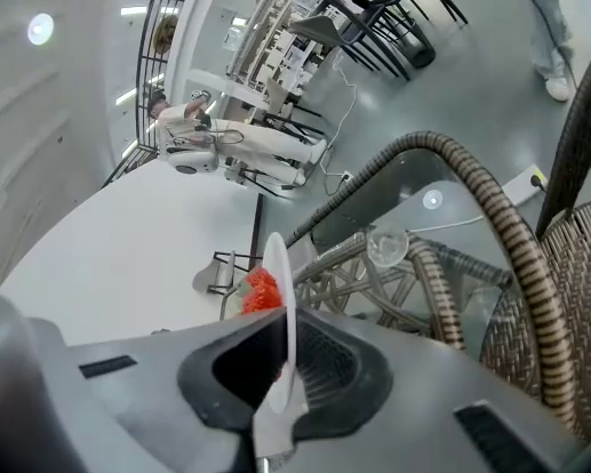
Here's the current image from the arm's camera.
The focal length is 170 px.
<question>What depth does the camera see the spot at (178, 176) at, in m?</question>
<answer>Roughly 2.202 meters</answer>
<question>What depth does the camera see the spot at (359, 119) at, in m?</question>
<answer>Roughly 1.104 meters</answer>
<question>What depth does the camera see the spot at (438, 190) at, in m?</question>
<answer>Roughly 0.579 meters</answer>
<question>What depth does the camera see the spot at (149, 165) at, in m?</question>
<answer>Roughly 1.988 meters</answer>
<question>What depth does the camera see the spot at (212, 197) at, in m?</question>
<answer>Roughly 2.366 meters</answer>
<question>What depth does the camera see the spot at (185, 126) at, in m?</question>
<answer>Roughly 1.031 meters</answer>
